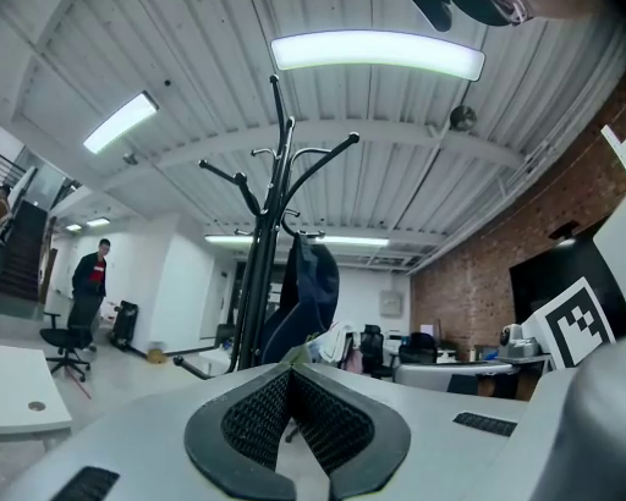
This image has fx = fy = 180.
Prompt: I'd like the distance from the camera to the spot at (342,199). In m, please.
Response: ~2.78 m.

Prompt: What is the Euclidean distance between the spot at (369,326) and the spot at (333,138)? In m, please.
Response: ~2.98 m.

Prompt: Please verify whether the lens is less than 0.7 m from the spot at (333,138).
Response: No.

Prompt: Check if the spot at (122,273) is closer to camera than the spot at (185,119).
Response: No.

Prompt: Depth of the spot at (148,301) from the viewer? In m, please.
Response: ~2.41 m.

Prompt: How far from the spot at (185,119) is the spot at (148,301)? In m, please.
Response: ~2.94 m.

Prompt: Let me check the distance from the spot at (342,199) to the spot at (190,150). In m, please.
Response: ~2.13 m.

